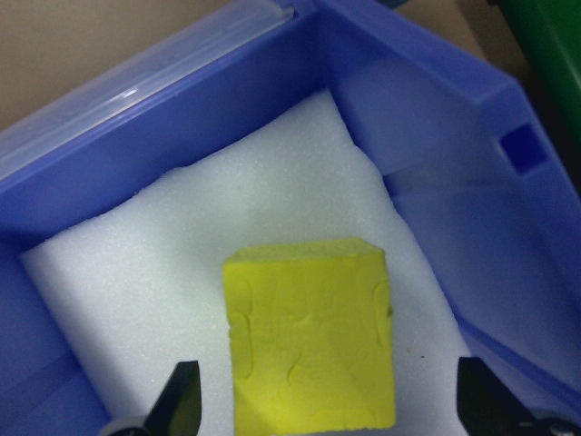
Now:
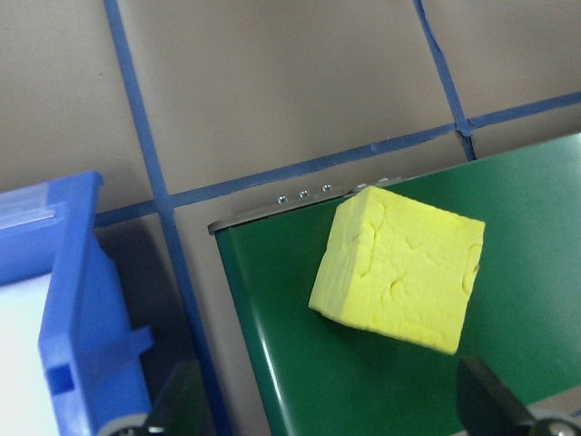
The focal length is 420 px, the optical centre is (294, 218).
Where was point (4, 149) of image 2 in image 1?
out of view
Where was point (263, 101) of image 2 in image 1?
out of view
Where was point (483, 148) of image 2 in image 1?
out of view
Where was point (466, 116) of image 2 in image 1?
out of view
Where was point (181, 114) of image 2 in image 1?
out of view
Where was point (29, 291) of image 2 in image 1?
[258, 148]
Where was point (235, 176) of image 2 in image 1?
out of view
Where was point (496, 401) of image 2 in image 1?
on the gripper
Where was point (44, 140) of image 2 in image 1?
out of view
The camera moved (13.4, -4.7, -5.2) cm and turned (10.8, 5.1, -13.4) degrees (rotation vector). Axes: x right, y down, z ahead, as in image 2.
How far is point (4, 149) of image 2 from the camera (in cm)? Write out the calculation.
In image 1: out of view, so can't triangulate
Depth by eye ≈ 29.5 cm
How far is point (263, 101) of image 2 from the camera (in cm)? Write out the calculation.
In image 1: out of view, so can't triangulate
Depth by eye ≈ 32.2 cm
